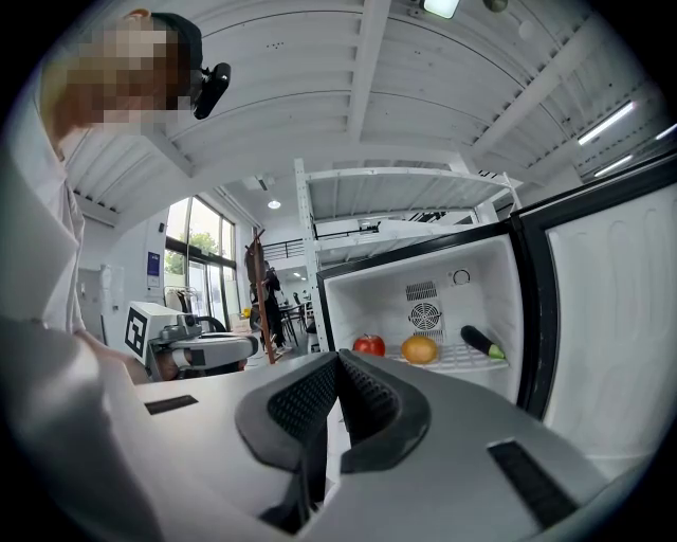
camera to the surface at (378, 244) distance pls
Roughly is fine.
~35 in
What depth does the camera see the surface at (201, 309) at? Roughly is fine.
~132 in
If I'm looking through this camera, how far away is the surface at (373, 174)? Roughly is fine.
~33 in
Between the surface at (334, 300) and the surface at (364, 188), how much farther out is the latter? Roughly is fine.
~25 in
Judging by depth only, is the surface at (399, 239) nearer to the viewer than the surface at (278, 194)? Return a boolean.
true
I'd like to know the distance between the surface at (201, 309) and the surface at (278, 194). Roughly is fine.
~167 in
